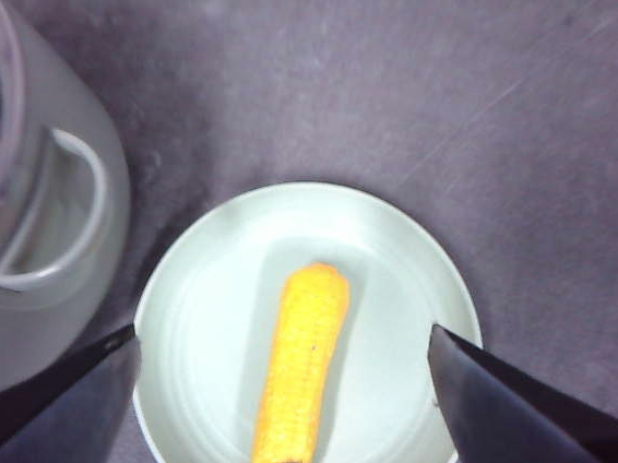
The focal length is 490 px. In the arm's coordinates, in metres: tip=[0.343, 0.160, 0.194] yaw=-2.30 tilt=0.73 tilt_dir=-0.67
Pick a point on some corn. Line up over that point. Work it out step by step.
Corn: at (298, 387)
Where the gripper would land: (297, 379)
Gap right in the picture ≈ 0.001 m
Gap up in the picture ≈ -0.004 m
Picture right, in the arm's axes = (cos(yaw), sin(yaw)) = (cos(-2.30), sin(-2.30)) = (-0.666, -0.746)
Picture up, in the arm's axes = (-sin(yaw), cos(yaw)) = (0.746, -0.666)
Move = gap right × picture right + gap up × picture up = 0.001 × (-0.666, -0.746) + (-0.004) × (0.746, -0.666) = (-0.004, 0.002) m
Target = tip + move = (0.343, 0.160) + (-0.004, 0.002) = (0.339, 0.162) m
Length of the move = √((-0.004)² + 0.002²) = 0.004 m
Lined up already (within 0.02 m)? 0.004 < 0.02, so yes
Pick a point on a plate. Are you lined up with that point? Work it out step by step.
Plate: at (201, 310)
Where the gripper would land: (297, 379)
Gap right in the picture ≈ -0.062 m
Gap up in the picture ≈ 0.045 m
Picture right, in the arm's axes = (cos(yaw), sin(yaw)) = (cos(-2.30), sin(-2.30)) = (-0.666, -0.746)
Picture up, in the arm's axes = (-sin(yaw), cos(yaw)) = (0.746, -0.666)
Move = gap right × picture right + gap up × picture up = -0.062 × (-0.666, -0.746) + 0.045 × (0.746, -0.666) = (0.075, 0.016) m
Target = tip + move = (0.343, 0.160) + (0.075, 0.016) = (0.418, 0.176) m
Length of the move = √(0.075² + 0.016²) = 0.077 m
Lined up (within 0.02 m)? 0.077 ≥ 0.02, so no
